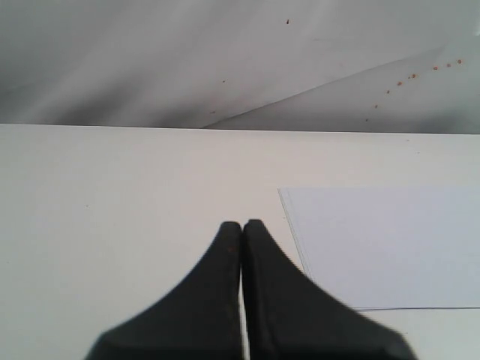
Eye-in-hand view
### Please estimate the fingertips' distance from the paper at column 389, row 244. Report lengths in meters. Round it. Tell me briefly.
Something like 0.38 meters.

